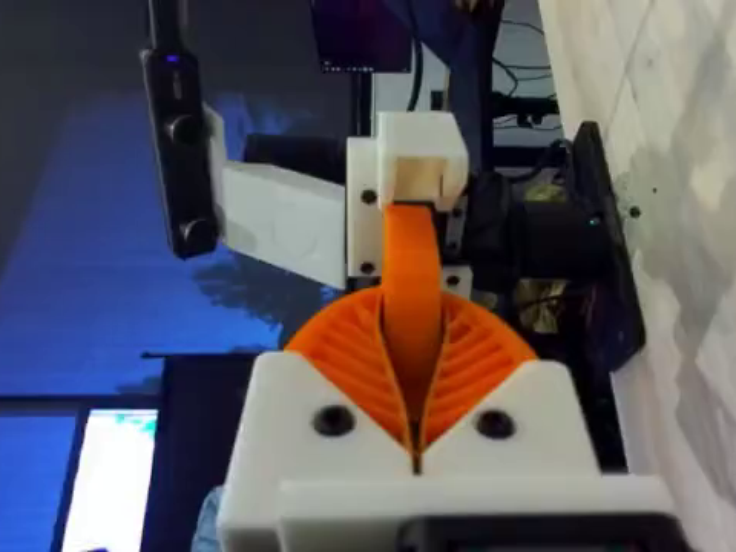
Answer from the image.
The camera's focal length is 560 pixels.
nearer to lens (the point at [157, 437] / the point at [126, 95]) ... point at [157, 437]
the point at [151, 198] distance from viewpoint (meters) ... 2.6
the point at [313, 52] → the point at [186, 305] length (meters) ... 1.3
